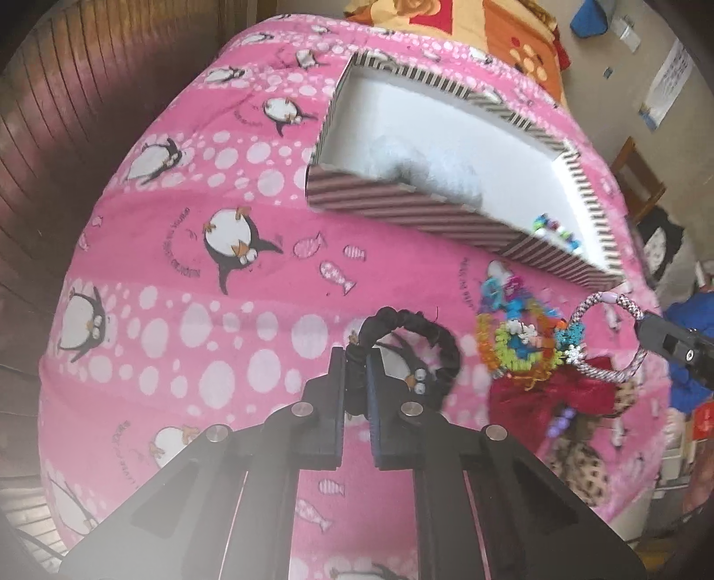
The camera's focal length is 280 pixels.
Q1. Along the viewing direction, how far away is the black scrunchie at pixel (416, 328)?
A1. Approximately 0.145 m.

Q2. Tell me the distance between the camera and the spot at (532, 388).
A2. I'd say 0.134 m.

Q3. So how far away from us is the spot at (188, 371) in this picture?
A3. 0.118 m or so.

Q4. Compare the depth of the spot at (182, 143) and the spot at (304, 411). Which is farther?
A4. The spot at (182, 143) is farther.

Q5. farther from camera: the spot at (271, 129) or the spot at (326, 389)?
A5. The spot at (271, 129) is further away.

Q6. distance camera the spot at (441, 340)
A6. 0.153 m, roughly.

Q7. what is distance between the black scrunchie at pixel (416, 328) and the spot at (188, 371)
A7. Roughly 0.123 m in a straight line.

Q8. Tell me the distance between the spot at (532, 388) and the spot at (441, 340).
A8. About 0.068 m, straight-line.

